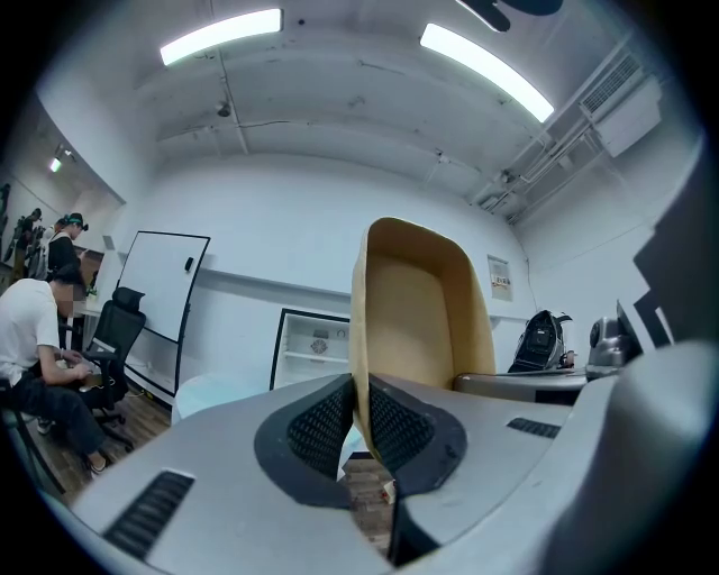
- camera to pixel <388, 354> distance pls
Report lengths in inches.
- about 5.2in
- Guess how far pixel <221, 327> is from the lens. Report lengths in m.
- about 1.201m
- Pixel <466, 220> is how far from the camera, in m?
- about 1.856m
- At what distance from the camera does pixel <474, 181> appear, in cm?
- about 164.8cm
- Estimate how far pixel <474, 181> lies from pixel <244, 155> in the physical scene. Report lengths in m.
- about 2.895m
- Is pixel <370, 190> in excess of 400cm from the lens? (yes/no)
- no
